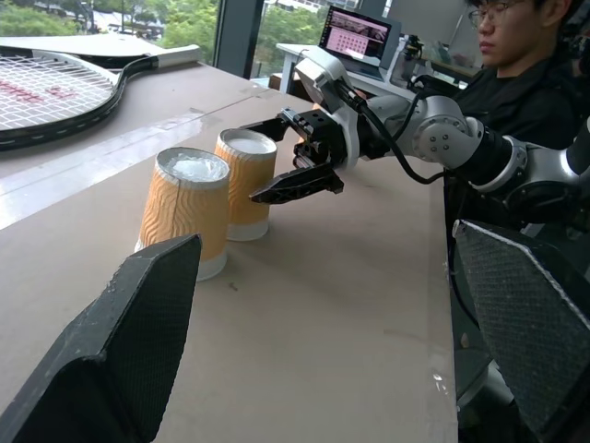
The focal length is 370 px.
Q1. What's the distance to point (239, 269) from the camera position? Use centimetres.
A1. 30

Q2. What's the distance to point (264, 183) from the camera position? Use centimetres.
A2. 32

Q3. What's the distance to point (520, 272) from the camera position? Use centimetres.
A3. 7

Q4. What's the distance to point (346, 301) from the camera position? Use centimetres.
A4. 31

